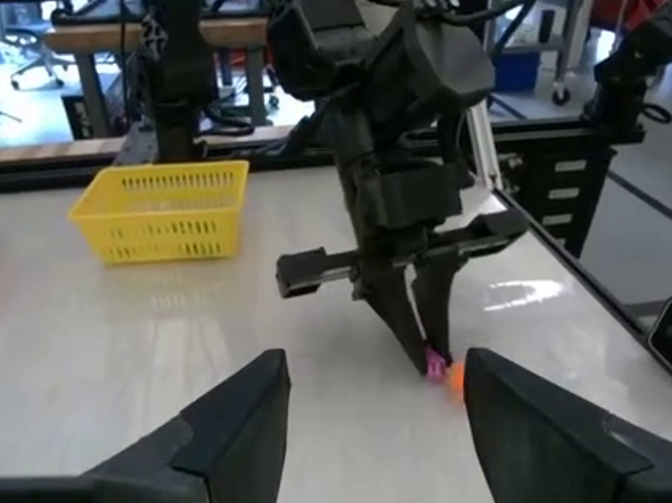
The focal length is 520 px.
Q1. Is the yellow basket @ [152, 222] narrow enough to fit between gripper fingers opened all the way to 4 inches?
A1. nope

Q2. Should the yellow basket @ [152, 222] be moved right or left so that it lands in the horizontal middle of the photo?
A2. right

